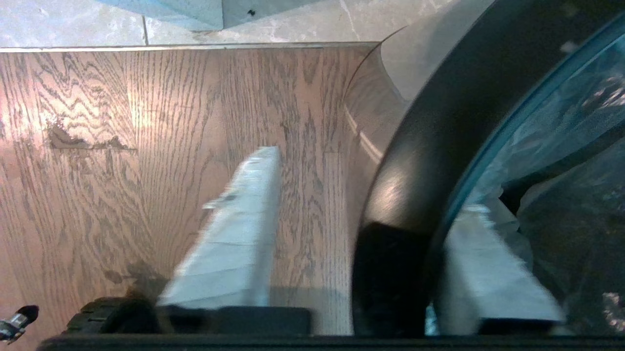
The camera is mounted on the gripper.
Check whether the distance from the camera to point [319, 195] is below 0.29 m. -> No.
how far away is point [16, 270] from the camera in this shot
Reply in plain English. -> I'd estimate 0.536 m.
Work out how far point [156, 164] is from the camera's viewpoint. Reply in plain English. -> Roughly 0.447 m.
